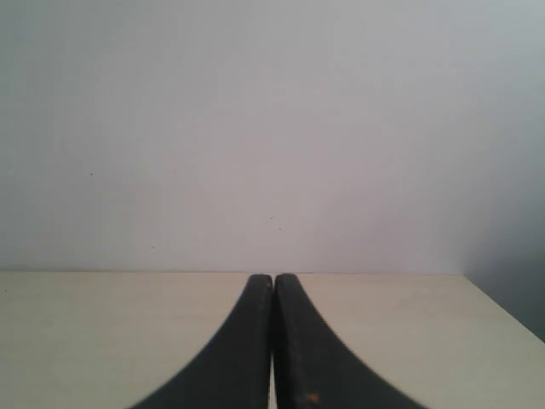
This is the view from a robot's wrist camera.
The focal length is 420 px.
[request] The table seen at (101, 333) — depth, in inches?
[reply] 20.8in
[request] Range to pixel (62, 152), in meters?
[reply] 0.623m
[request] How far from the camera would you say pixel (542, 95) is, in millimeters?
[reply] 653mm
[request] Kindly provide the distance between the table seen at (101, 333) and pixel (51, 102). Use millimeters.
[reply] 326mm
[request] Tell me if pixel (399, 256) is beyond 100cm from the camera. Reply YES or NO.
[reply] NO
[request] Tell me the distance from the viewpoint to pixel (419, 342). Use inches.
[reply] 21.5in
